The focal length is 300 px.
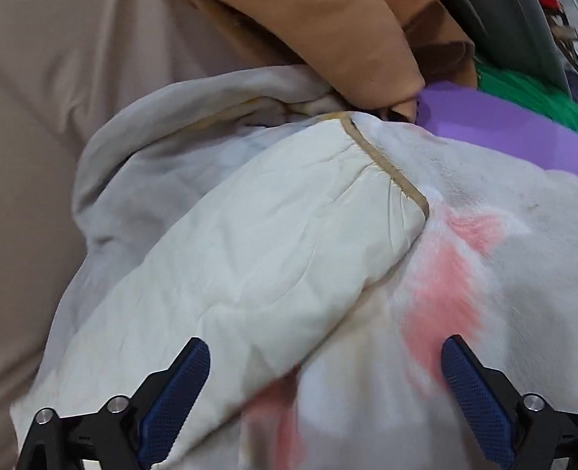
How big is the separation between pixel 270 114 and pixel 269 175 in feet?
0.580

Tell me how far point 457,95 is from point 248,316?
14.46 inches

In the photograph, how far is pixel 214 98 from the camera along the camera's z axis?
0.290 meters

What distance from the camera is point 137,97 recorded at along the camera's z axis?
31.1 cm

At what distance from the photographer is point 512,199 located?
0.127m

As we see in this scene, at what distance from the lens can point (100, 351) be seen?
26.8cm

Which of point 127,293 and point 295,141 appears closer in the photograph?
point 295,141

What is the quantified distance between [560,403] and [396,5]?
0.359 m

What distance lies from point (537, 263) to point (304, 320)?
11.9 cm

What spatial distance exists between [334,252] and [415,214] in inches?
1.85

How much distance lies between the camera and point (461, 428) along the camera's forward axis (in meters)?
0.088

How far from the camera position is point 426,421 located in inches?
3.88

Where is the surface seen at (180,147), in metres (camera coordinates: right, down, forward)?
(-0.119, -0.095, 0.304)

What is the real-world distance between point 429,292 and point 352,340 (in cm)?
4.5

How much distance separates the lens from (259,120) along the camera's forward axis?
0.341 metres

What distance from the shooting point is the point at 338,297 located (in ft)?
0.483

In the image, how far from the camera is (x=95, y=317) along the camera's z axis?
29.7 cm

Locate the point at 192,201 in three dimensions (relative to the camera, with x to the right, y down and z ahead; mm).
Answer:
(-87, -30, 261)

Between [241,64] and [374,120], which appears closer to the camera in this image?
[374,120]

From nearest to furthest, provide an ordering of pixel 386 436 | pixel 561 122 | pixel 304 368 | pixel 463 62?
pixel 386 436 < pixel 304 368 < pixel 561 122 < pixel 463 62

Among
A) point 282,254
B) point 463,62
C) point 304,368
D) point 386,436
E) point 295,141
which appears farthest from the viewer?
point 463,62

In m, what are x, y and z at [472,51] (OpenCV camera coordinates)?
(0.239, -0.260, 0.302)

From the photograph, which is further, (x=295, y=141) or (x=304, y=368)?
(x=295, y=141)
